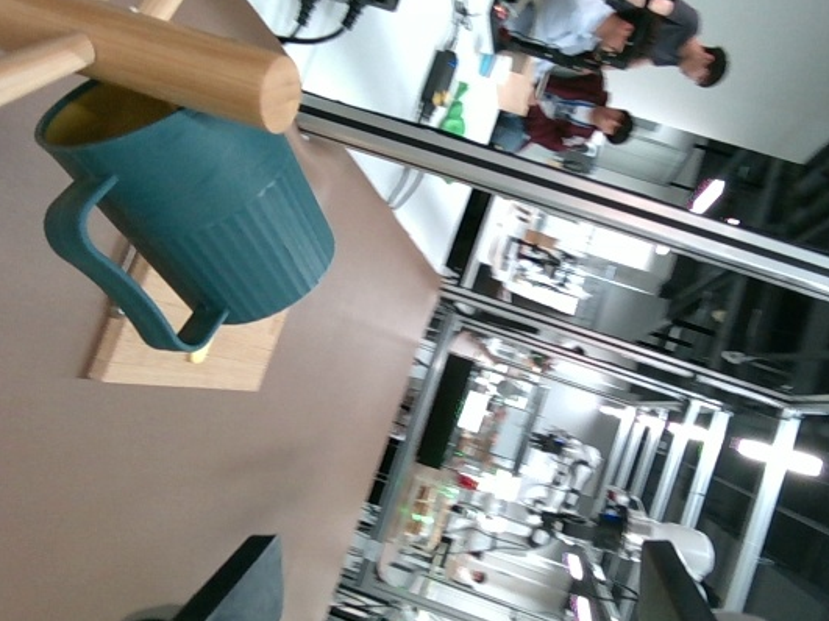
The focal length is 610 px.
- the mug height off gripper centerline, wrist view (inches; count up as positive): 4
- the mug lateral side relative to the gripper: left
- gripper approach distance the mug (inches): 3
